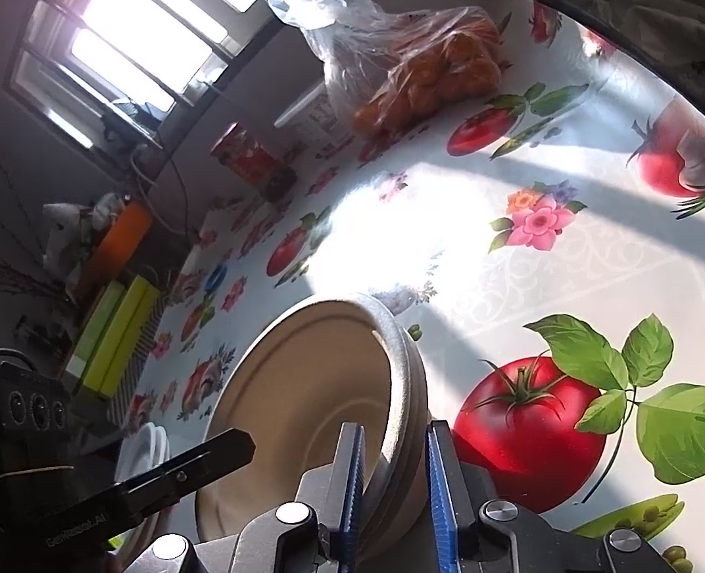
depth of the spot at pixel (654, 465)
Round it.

10 centimetres

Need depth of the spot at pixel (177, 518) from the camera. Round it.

30 centimetres

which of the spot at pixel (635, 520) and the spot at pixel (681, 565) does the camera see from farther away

The spot at pixel (635, 520)

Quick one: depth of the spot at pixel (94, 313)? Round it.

75 centimetres

